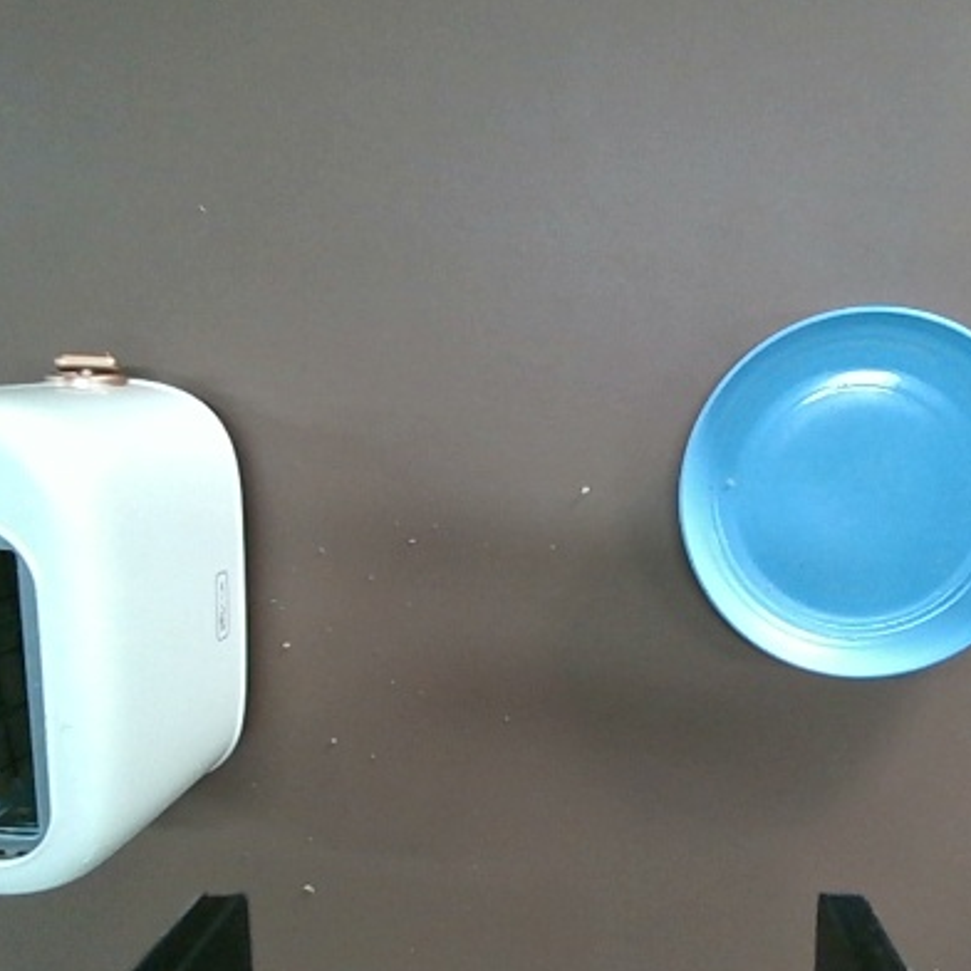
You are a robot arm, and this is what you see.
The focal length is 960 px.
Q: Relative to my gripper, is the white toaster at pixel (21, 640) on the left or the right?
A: The white toaster at pixel (21, 640)? left.
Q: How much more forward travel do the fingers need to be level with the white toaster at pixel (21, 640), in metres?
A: 0.270 m in the pointing direction.
